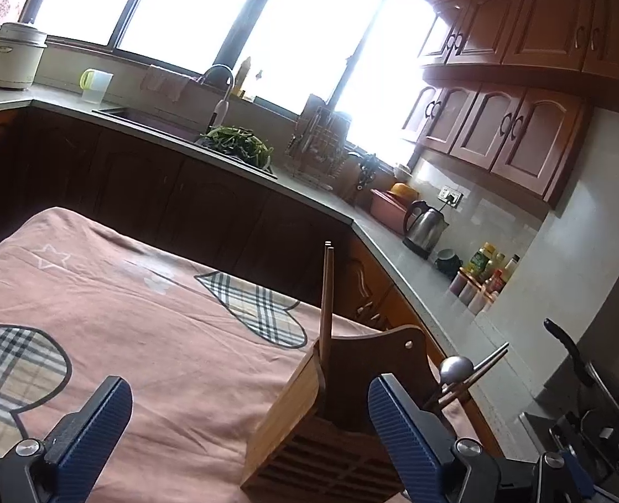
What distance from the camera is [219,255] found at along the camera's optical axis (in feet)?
4.47

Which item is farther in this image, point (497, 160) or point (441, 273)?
point (441, 273)

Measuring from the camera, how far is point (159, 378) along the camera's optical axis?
11.93 inches

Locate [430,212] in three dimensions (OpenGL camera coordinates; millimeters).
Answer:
(564, 185, -1517)

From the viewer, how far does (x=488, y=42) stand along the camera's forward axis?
1118 mm

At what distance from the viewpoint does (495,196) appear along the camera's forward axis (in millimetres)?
1430

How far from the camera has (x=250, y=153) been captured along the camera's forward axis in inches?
55.99

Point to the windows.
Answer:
(236,3)

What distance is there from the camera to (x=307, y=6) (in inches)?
65.10

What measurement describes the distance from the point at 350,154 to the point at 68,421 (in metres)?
1.72

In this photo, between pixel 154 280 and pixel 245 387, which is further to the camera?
pixel 154 280

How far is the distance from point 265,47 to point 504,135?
1348mm

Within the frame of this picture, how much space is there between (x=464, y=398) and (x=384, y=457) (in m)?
0.50

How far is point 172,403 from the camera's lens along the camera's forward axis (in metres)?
0.28

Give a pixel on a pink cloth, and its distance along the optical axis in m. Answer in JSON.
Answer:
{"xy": [131, 343], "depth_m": 0.321}

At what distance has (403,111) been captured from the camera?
6.171 feet

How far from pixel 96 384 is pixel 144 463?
91mm

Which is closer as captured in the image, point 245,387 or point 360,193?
point 245,387

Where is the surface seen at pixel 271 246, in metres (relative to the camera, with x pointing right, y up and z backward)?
(-0.155, 0.021, -1.390)
